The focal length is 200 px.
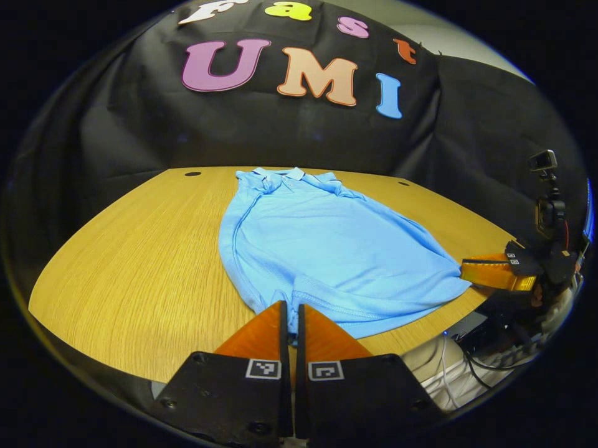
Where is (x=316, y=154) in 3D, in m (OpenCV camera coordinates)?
(0.069, -0.307, 0.732)

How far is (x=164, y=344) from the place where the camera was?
0.319 feet

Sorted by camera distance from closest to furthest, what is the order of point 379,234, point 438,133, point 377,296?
point 377,296 → point 379,234 → point 438,133

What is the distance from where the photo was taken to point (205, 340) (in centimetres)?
11.3

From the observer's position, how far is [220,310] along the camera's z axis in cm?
14.4

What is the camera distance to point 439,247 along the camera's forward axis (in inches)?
9.92

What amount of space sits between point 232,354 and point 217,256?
0.490 ft

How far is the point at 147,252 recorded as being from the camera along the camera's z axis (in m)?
0.18

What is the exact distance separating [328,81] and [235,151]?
0.48m

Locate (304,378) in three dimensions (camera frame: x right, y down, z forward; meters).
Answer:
(0.003, 0.075, 0.061)

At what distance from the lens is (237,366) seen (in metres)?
0.06

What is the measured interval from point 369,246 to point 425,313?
129 millimetres

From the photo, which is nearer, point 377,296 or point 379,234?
point 377,296

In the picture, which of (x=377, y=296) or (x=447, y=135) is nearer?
(x=377, y=296)

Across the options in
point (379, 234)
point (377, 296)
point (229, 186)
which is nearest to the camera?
point (377, 296)

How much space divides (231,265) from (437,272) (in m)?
0.25

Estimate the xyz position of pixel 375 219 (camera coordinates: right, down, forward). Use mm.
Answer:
(139, -10, 344)

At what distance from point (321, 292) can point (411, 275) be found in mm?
118

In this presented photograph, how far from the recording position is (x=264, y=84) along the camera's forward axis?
1.751 ft

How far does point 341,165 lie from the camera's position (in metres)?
0.78

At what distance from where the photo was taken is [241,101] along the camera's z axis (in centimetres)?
54.9

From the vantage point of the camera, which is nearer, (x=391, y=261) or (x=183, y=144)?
(x=391, y=261)

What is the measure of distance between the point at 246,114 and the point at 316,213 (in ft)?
1.72
